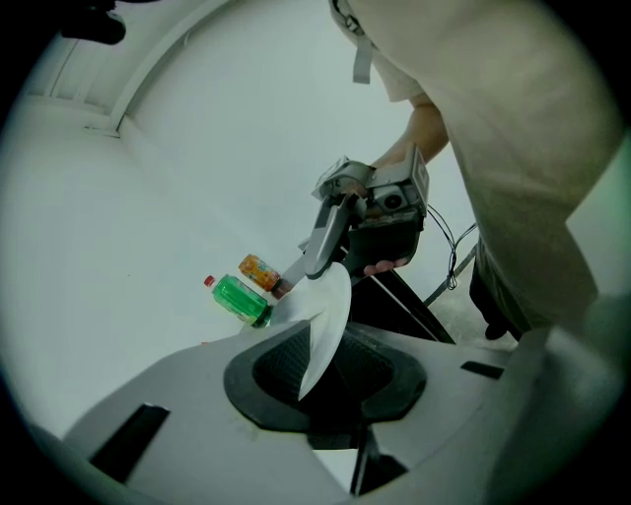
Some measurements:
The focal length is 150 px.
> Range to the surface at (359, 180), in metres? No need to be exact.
roughly 0.15 metres
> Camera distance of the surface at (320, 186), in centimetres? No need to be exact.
roughly 19 centimetres
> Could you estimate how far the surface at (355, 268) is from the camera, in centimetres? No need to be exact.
roughly 17 centimetres
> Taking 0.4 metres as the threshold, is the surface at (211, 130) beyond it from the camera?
yes
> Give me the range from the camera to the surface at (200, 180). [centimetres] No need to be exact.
roughly 62 centimetres
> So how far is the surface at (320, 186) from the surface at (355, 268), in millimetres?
roughly 115 millimetres
